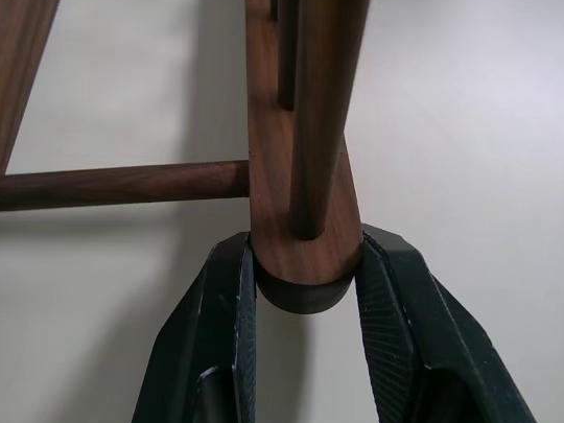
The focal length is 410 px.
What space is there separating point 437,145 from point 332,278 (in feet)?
0.309

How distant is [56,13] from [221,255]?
160 millimetres

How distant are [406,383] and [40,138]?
140mm

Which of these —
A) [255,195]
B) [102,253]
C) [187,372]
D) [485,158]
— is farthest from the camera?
[485,158]

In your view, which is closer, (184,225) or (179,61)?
(184,225)

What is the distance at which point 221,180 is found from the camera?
10.8cm

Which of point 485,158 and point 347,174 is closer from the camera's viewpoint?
point 347,174

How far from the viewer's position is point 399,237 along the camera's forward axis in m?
0.088

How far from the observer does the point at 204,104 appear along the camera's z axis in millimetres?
154

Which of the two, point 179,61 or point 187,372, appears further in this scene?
point 179,61

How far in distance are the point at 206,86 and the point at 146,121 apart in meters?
0.028

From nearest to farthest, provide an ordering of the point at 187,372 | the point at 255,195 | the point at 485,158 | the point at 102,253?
the point at 187,372
the point at 255,195
the point at 102,253
the point at 485,158

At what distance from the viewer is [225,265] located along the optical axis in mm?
78

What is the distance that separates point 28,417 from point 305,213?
0.280 ft

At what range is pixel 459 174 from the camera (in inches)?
5.87

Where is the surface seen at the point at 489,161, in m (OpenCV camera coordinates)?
(0.076, -0.019, 0.154)

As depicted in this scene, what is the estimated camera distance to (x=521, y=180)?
151 millimetres

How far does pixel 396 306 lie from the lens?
0.223ft

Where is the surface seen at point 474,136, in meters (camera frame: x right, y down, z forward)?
(0.074, -0.029, 0.160)

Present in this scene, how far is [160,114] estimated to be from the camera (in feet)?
0.492

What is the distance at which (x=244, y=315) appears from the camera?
0.071 metres

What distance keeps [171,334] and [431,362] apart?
0.130 feet

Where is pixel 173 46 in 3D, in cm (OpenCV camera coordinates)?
(-4.5, -6.9, 16.9)
